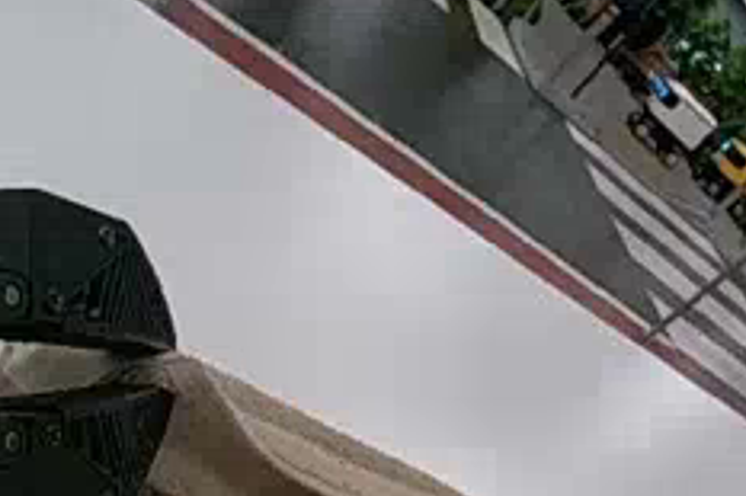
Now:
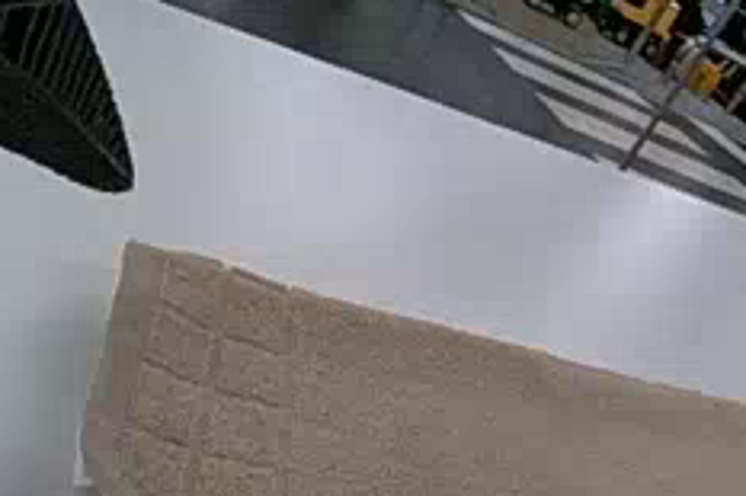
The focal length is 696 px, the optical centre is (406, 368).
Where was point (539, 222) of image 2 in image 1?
[521, 386]
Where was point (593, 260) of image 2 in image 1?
[564, 444]
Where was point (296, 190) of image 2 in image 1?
[257, 293]
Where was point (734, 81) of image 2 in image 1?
out of view
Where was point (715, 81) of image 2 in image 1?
out of view
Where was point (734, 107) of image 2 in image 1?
out of view
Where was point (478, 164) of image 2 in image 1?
[482, 305]
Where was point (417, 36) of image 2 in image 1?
[518, 133]
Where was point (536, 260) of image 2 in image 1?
[497, 431]
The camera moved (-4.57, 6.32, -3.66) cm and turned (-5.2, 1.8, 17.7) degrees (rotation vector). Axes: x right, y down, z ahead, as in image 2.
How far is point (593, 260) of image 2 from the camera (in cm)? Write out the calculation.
Match in image 1: (564, 444)
Lens distortion: small
With the camera's turn undone = (564, 444) rotated by (5.2, -1.8, -17.7) degrees = (547, 334)
Parallax in y = 334 − 260 = 74 px
Pixels from centre = 334 − 368 = -34 px
Depth = (focal length × move down − pixels from centre × move ahead) / parallax = (696 × 6.32 − (-34) × (-3.66)) / 74 = (4398.72 − 124.44) / 74 = 4274.28 / 74 = 57.8 cm
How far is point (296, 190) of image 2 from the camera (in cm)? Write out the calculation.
Match in image 1: (257, 293)
Lens distortion: small
With the camera's turn undone = (257, 293) rotated by (5.2, -1.8, -17.7) degrees = (207, 282)
Parallax in y = 282 − 190 = 92 px
Pixels from centre = 282 − 368 = -86 px
Depth = (focal length × move down − pixels from centre × move ahead) / parallax = (696 × 6.32 − (-86) × (-3.66)) / 92 = (4398.72 − 314.76) / 92 = 4083.96 / 92 = 44.4 cm
